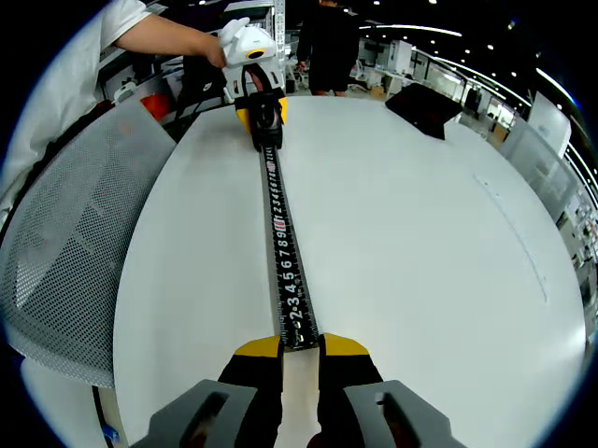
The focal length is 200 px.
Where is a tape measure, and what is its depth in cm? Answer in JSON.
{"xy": [300, 333], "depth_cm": 11.6}
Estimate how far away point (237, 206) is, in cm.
20.2
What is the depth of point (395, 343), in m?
0.123
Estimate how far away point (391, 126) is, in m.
0.367
